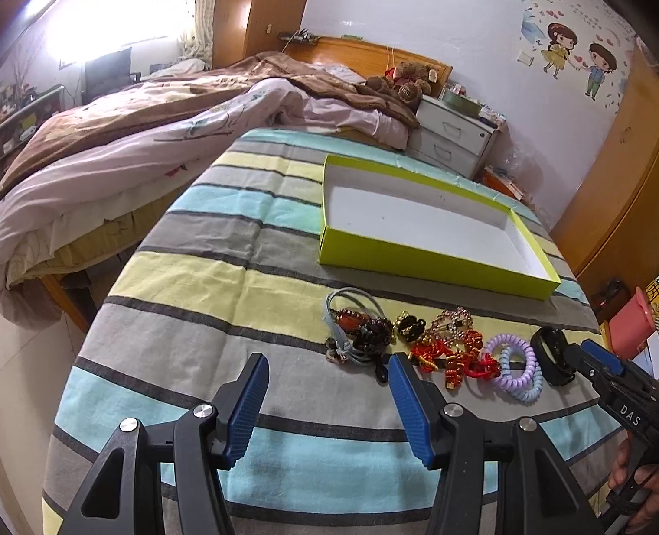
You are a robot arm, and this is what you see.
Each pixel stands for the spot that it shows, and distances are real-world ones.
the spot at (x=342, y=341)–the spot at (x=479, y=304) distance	5.8 inches.
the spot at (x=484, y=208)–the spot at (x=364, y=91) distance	47.2 inches.
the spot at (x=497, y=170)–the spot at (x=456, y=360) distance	64.2 inches.
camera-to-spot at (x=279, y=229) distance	8.8 inches.
